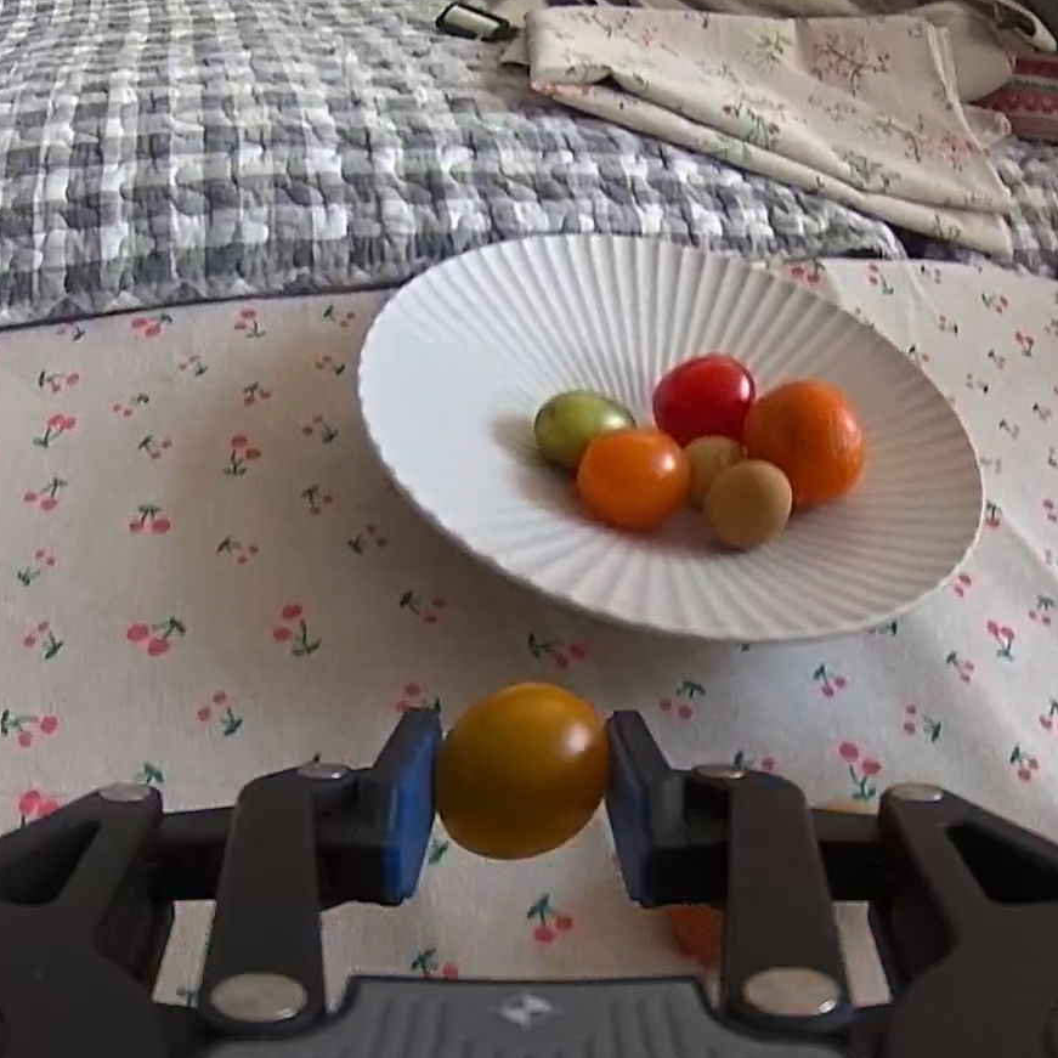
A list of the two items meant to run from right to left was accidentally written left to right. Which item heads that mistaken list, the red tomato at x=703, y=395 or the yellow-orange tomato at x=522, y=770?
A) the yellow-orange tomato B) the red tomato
A)

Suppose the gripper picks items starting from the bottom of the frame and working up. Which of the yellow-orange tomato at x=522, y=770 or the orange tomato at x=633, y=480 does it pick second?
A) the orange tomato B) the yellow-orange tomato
A)

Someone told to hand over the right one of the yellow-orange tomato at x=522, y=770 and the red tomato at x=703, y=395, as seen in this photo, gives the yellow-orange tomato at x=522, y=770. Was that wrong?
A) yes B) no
A)

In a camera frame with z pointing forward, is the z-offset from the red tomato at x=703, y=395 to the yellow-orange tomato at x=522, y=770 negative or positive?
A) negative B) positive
A)

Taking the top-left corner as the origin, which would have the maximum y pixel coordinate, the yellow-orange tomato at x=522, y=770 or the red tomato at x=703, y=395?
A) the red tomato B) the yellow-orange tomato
B)

